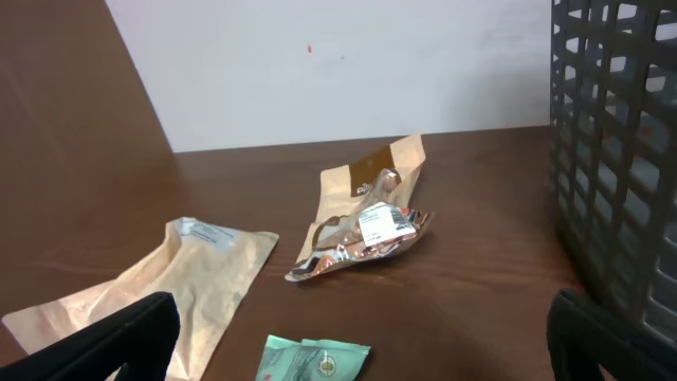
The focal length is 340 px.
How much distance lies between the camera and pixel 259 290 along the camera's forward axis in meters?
0.35

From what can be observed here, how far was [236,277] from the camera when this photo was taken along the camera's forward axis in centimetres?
36.0

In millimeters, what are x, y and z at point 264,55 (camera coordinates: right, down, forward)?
(-132, -236, 597)

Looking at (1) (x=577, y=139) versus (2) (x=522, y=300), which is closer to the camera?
(1) (x=577, y=139)

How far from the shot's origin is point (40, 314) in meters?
0.29

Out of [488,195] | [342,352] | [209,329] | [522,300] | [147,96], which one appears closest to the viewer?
[342,352]

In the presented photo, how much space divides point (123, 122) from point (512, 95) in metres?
0.68

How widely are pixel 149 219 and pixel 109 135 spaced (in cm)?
20.1

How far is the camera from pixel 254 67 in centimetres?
61.1

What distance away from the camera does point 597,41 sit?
0.672 ft

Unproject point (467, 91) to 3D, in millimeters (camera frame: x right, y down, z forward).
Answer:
(207, -164, 562)

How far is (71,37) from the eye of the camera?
1.759 ft

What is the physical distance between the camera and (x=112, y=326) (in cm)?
7.2

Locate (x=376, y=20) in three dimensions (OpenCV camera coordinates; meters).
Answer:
(0.055, -0.266, 0.534)

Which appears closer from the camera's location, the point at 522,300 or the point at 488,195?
the point at 522,300

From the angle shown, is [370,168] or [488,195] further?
[370,168]

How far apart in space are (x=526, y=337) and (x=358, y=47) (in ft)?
1.55

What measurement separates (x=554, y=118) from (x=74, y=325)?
45.6cm

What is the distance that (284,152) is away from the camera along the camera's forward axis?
64.7 cm

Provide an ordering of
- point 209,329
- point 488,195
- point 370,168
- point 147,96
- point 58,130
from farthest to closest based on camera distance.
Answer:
point 147,96 > point 58,130 > point 370,168 > point 488,195 > point 209,329

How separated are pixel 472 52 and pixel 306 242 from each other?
0.39m

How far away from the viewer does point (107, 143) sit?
0.59m

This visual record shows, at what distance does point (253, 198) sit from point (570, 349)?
1.565 ft
